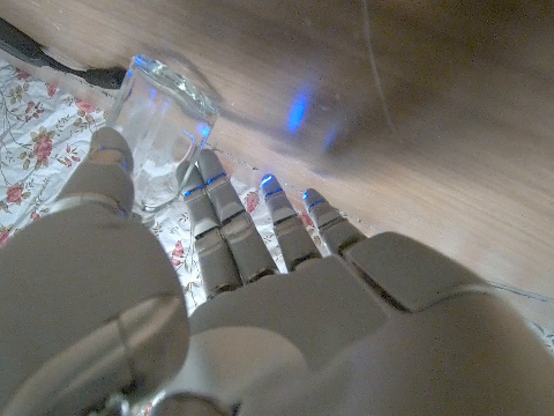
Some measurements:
Q: Where along the depth axis is point (377, 178), counting from the camera? Measure in millimeters.
A: 156 millimeters.
Q: Depth to point (519, 213), please. Measure in millimeters.
A: 116 millimeters.
Q: What depth does the camera see point (495, 171) at? Measure in millimeters.
A: 95 millimeters.
Q: Identify whichever of point (31, 163) and point (506, 284) lies farther from the camera.
A: Point (31, 163).
Q: Depth reading at point (221, 71)? Measure in millimeters.
A: 120 millimeters.
Q: Report the point-to-point distance between point (495, 171) and point (436, 73). Measure in millimeters.
A: 49 millimeters.
Q: Give the 3D distance separating point (377, 178) and point (31, 163). Measure in millimeters.
A: 815 millimeters.
Q: What's the range from the camera to point (436, 73)? Measure in millimeters.
A: 68 millimeters.
